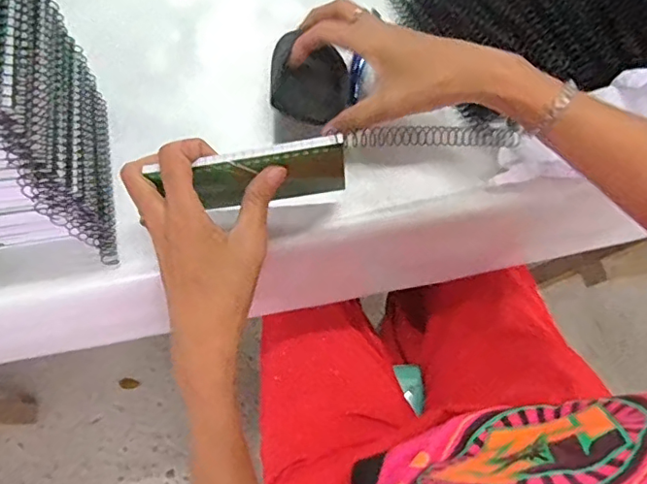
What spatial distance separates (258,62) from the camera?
1.615 feet

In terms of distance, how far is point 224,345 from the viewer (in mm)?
327

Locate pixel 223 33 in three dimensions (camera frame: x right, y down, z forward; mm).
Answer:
(-95, -197, 502)

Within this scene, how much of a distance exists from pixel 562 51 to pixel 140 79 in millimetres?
361

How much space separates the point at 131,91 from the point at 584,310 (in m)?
1.08

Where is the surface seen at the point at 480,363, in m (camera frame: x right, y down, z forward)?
(0.154, 0.121, 0.568)

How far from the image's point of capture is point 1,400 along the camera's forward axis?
0.97 meters

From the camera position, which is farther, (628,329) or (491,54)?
(628,329)

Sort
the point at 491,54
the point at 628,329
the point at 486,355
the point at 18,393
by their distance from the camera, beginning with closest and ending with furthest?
1. the point at 491,54
2. the point at 486,355
3. the point at 18,393
4. the point at 628,329

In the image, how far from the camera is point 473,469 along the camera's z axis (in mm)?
350

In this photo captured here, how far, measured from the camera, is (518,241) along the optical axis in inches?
20.84

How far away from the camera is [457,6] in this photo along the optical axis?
1.620 feet

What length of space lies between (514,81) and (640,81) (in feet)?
0.46

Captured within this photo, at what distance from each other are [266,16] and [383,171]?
0.19 m

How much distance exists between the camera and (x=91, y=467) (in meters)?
1.05

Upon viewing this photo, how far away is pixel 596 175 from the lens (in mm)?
402

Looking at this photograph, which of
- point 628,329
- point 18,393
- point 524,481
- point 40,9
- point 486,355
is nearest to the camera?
point 524,481

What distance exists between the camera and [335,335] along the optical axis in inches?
23.91

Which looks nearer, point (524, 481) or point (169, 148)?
point (524, 481)

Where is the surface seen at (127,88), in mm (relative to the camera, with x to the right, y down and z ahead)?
(-176, -137, 470)

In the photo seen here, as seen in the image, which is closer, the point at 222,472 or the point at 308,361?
the point at 222,472

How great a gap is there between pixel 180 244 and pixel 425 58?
220 mm

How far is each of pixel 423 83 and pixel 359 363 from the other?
320 mm
